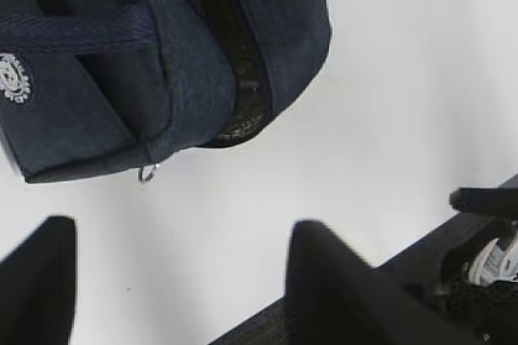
The lunch bag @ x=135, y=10 relative to the end effector axis, up/down, as seen from the wrist camera? 0.024 m up.
In which direction and by how much should the end effector translate sideways to align with the lunch bag? 0.019 m left.
If the gripper moves 0.28 m in the direction it points, is it still short of the lunch bag, or not? No.
